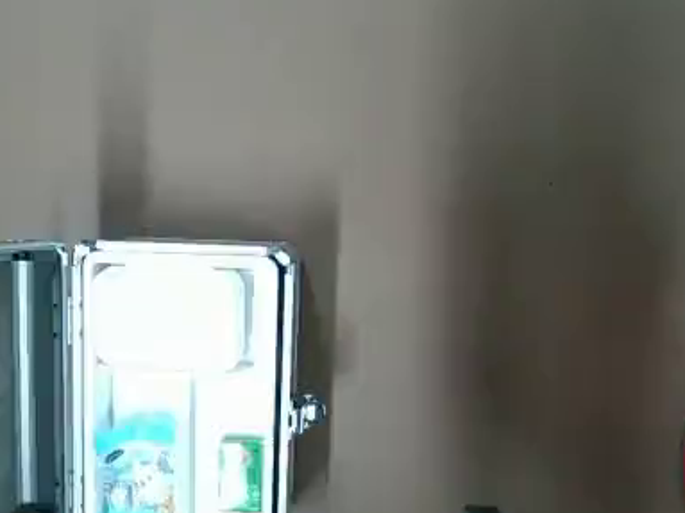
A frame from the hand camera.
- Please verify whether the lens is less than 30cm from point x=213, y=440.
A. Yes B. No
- B
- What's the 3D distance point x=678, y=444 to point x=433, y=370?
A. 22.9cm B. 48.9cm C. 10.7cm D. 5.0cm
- A
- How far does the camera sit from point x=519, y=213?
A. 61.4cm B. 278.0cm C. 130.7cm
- A
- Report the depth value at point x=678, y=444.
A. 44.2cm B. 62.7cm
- B
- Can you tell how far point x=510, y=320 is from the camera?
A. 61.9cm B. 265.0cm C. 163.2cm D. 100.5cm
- A
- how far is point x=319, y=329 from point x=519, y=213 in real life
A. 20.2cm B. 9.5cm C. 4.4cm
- A
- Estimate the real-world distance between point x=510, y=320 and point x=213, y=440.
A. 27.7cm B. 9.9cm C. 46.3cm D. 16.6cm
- A
